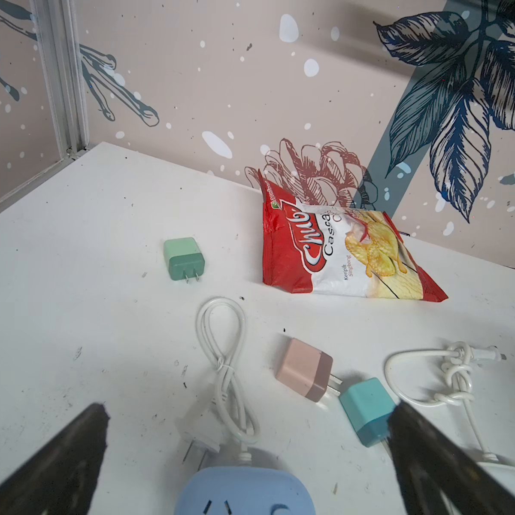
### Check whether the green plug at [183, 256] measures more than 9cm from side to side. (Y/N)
N

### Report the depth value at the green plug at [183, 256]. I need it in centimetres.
34.7

